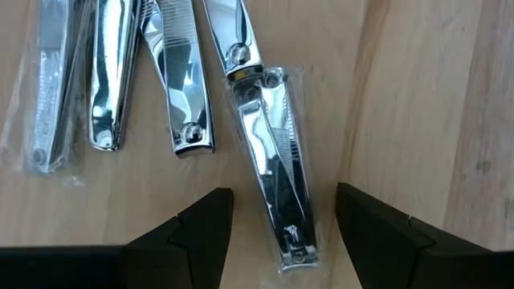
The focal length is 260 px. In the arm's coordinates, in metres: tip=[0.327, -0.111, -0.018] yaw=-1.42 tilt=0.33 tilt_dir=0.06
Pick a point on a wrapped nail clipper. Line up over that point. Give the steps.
Wrapped nail clipper: at (273, 168)
Spot straight below the gripper: (283, 192)
Gap right in the picture ≈ -0.005 m
Gap up in the picture ≈ 0.011 m
Picture right, in the arm's axes = (cos(yaw), sin(yaw)) = (cos(-1.42), sin(-1.42)) = (0.150, -0.989)
Picture up, in the arm's axes = (-sin(yaw), cos(yaw)) = (0.989, 0.150)
Move = gap right * picture right + gap up * picture up = -0.005 * (0.150, -0.989) + 0.011 * (0.989, 0.150) = (0.010, 0.007) m
New position = tip + move = (0.327, -0.111) + (0.010, 0.007) = (0.337, -0.104) m
Length of the move = sqrt(0.010^2 + 0.007^2) = 0.012 m
Lined up before the move (within 0.02 m)? 0.012 < 0.02, so yes
